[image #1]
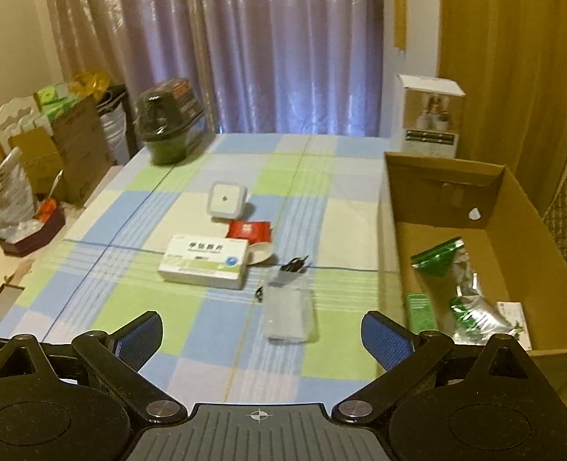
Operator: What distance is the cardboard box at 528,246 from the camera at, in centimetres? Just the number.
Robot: 35.7
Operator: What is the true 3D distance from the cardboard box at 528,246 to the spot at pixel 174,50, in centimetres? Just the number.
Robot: 163.9
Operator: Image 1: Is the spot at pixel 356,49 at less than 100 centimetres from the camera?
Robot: No.
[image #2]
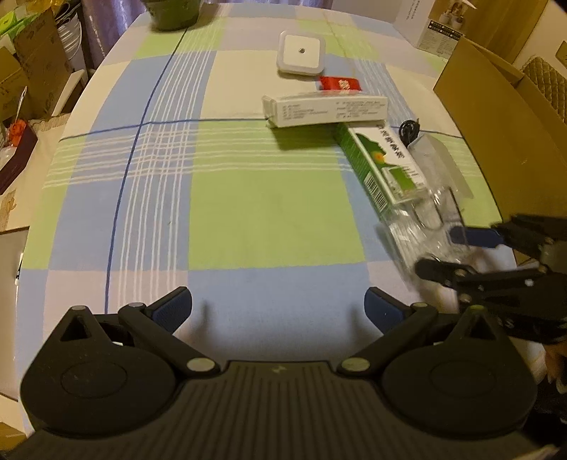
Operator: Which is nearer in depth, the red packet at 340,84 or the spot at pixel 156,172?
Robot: spot at pixel 156,172
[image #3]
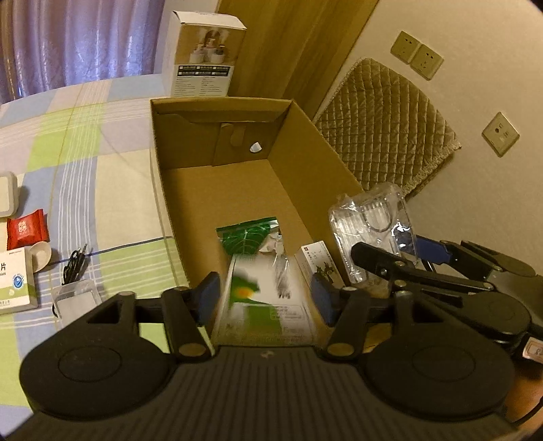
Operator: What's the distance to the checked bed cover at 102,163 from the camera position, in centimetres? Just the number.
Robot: 33.6
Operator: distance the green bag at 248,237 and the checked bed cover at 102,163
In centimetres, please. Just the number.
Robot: 26.5
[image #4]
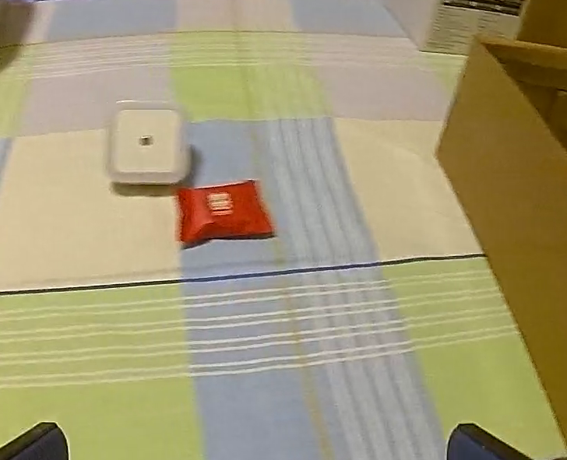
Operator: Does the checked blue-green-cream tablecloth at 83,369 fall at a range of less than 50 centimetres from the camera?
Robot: Yes.
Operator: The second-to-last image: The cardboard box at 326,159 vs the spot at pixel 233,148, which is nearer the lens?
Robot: cardboard box at 326,159
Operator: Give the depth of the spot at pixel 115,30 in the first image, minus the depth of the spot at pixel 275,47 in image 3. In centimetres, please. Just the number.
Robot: 74.8
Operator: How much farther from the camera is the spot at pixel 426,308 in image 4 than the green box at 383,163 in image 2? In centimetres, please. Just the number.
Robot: 17.0
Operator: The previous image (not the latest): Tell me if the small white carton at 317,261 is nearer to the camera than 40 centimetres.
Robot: Yes.
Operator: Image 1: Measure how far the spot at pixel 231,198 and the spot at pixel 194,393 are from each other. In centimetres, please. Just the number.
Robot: 32.7
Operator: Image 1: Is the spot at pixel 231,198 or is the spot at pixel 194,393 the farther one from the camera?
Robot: spot at pixel 231,198
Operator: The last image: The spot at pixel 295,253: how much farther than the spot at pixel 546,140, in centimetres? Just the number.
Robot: 7.1
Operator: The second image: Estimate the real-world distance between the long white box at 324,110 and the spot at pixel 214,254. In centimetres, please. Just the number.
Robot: 16.4
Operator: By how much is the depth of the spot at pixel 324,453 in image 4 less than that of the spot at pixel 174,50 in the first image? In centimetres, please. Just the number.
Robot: 108.1
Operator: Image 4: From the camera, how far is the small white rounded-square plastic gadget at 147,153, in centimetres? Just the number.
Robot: 42.9
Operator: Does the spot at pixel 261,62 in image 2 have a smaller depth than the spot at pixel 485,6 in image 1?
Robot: Yes.
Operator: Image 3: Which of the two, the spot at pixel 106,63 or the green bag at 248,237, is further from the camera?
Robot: spot at pixel 106,63
